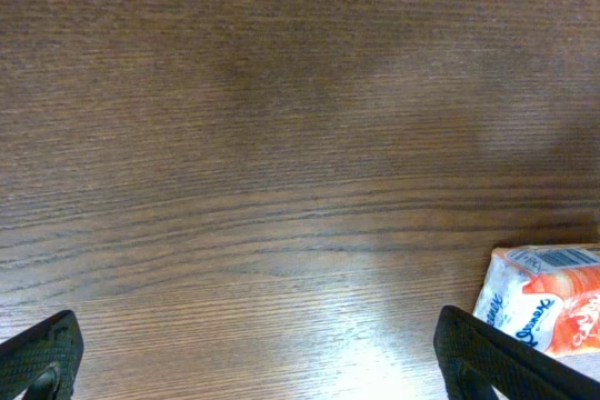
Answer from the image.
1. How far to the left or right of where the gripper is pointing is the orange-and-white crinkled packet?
13.4 centimeters right.
